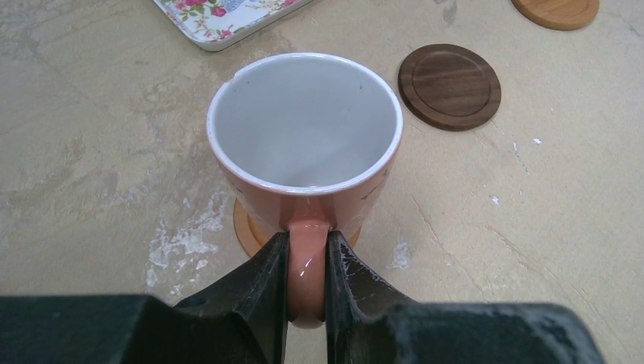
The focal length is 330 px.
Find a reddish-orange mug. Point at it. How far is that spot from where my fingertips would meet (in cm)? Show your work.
Where the fingertips would meet: pixel (309, 240), depth ≈ 14.8 cm
Reddish-orange mug: pixel (304, 120), depth ≈ 17.6 cm
Ahead = object depth − fingertip depth = 17.6 − 14.8 = 2.8 cm
Right of the fingertips ≈ -0.4 cm
Down from the fingertips ≈ -6.0 cm
Total distance = √(ahead² + right² + down²) = √(2.8² + (-0.4)² + (-6.0)²) = 6.6 cm
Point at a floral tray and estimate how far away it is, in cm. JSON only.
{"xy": [216, 22], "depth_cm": 29.6}
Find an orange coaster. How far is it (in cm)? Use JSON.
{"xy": [254, 238], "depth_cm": 22.1}
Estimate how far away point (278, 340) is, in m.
0.10
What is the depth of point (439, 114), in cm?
26.6
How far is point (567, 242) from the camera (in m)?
0.24
